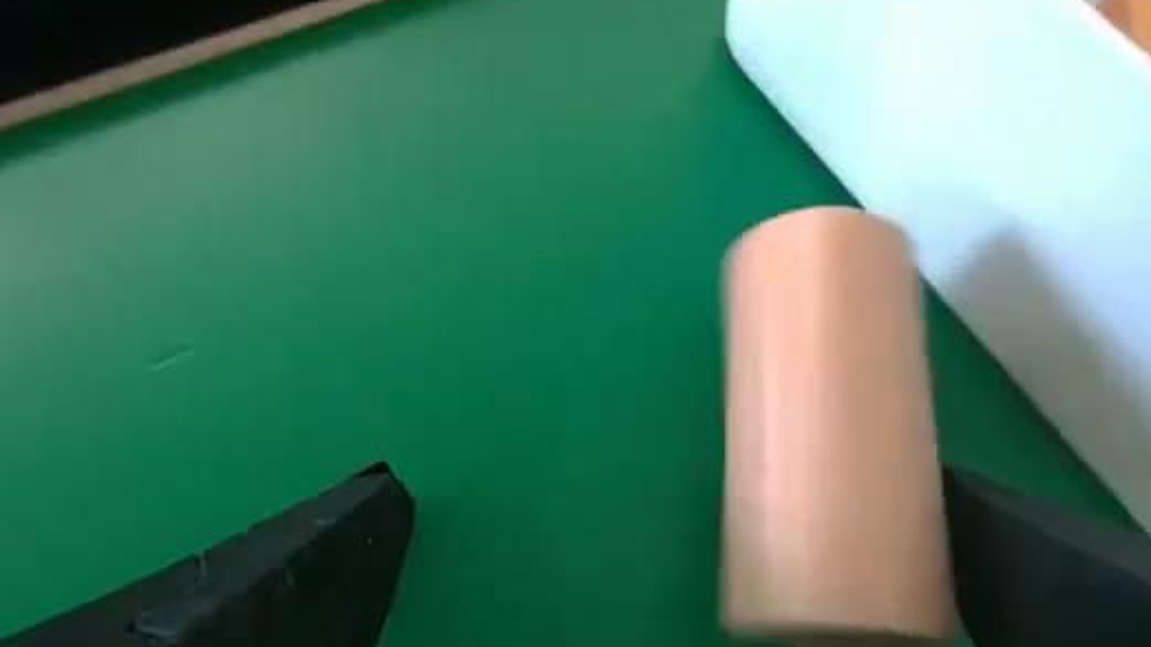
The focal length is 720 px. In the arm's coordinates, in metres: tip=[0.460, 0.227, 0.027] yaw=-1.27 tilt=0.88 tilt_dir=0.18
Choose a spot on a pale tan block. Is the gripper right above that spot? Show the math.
Pale tan block: pixel (833, 418)
Where the gripper would land: (666, 505)
Gap right in the picture ≈ 0.015 m
Gap up in the picture ≈ 0.003 m
Picture right, in the arm's axes = (cos(yaw), sin(yaw)) = (cos(-1.27), sin(-1.27)) = (0.296, -0.955)
Picture up, in the arm's axes = (-sin(yaw), cos(yaw)) = (0.955, 0.296)
Move = gap right × picture right + gap up × picture up = 0.015 × (0.296, -0.955) + 0.003 × (0.955, 0.296) = (0.007, -0.013) m
New position = tip + move = (0.460, 0.227) + (0.007, -0.013) = (0.467, 0.214) m
Length of the move = √(0.007² + (-0.013)²) = 0.015 m
Lined up (within 0.02 m)? 0.015 < 0.02, so yes
